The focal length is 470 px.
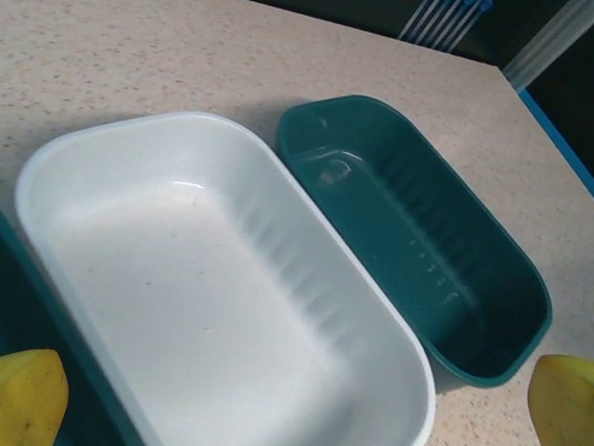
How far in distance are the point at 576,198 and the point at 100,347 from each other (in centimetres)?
66.8

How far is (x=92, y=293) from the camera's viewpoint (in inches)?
10.84

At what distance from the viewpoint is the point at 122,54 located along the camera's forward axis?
1.321 feet

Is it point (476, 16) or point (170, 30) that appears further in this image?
point (476, 16)

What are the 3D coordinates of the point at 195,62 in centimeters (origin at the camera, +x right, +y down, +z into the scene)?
(-9.7, -15.5, 44.4)

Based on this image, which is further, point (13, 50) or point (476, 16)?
point (476, 16)

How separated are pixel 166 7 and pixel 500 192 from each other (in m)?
0.43

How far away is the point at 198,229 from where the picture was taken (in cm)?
33.5

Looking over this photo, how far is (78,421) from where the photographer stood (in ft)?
0.70

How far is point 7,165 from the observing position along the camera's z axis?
0.30 metres

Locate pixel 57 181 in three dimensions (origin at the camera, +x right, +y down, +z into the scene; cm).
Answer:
(-13.6, -2.3, 26.1)

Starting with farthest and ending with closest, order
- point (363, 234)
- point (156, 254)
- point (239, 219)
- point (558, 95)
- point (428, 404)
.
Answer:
point (558, 95)
point (363, 234)
point (239, 219)
point (156, 254)
point (428, 404)

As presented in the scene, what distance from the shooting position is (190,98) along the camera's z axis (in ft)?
1.35

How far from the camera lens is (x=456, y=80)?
0.70 meters

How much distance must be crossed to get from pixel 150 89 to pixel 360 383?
0.29m

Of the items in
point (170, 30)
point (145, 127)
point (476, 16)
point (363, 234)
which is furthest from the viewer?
point (476, 16)

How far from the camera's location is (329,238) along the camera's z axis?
1.000 ft

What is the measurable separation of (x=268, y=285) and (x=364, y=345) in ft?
0.26

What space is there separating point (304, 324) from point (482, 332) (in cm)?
17.0

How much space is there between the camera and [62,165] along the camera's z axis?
25.8cm

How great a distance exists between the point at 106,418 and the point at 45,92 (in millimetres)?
258

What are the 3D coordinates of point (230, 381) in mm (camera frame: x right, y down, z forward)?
(-40, 96, 286)

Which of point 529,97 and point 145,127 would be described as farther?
point 529,97
